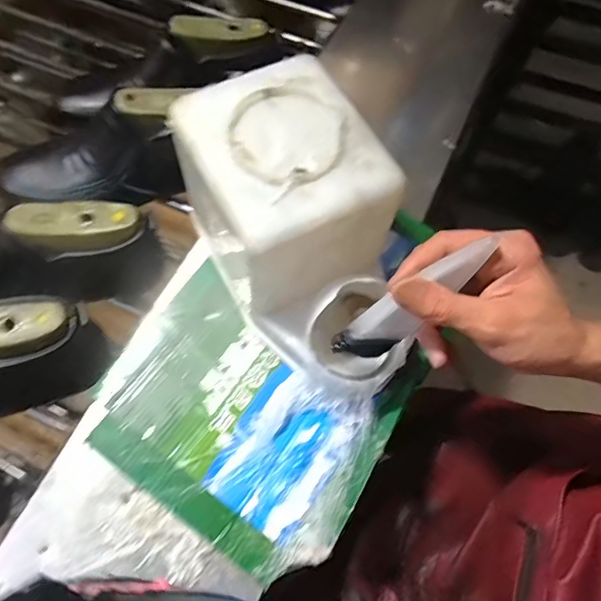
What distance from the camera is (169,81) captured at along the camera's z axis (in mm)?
547

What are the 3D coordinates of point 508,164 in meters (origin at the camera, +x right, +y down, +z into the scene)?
(0.645, -0.421, 1.433)

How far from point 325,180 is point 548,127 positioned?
1.055m

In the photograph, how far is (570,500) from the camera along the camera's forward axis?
15.16 inches

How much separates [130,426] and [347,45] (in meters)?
0.891

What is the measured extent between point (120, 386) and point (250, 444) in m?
0.130

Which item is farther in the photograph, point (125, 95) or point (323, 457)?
point (125, 95)

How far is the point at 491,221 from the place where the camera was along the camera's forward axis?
1370mm

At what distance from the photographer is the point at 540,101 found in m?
1.170

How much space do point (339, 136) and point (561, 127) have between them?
101.7 centimetres

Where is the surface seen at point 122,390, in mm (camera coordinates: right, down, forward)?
(-161, 82, 420)

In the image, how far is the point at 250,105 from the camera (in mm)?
346

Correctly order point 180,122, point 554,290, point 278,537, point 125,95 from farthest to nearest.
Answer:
point 125,95, point 278,537, point 180,122, point 554,290

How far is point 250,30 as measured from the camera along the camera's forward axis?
54.6cm

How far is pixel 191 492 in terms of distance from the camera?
392mm

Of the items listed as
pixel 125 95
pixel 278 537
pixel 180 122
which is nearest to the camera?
pixel 180 122

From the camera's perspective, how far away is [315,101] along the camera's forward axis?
0.346 meters

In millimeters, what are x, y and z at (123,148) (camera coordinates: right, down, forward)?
(-191, -163, 499)

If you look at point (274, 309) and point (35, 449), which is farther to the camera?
point (35, 449)

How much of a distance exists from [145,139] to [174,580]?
41.5cm

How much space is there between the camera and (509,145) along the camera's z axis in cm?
134.0

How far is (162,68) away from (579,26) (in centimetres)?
80.9

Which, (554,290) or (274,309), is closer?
(554,290)
